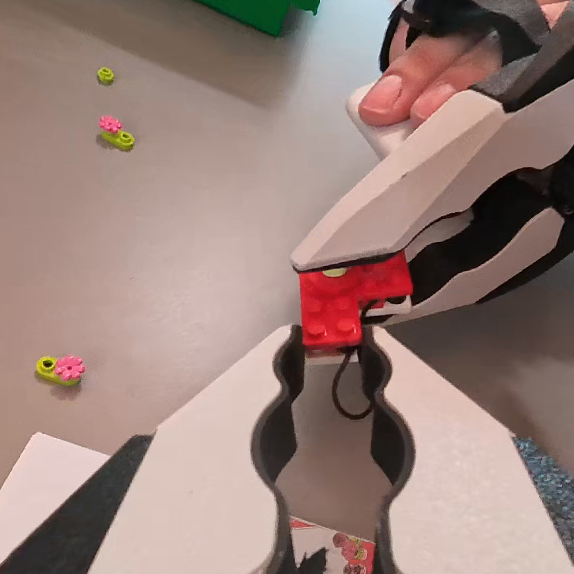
Which one is farther, camera-wise: the surface at (244,553) or the surface at (76,210)? The surface at (76,210)
Can you tell me which is farther away, the surface at (36,553) or the surface at (273,270)? The surface at (273,270)
Estimate the camera's range to the surface at (190,496). I need it in mm. About 79mm
What is the distance between the camera and the surface at (122,62) in mm? About 331mm
Could you estimate how far the surface at (528,206) is from the camera in mm? About 178mm
Tell me the distance between the surface at (122,62) and the surface at (244,553). I need it in mm. About 315mm
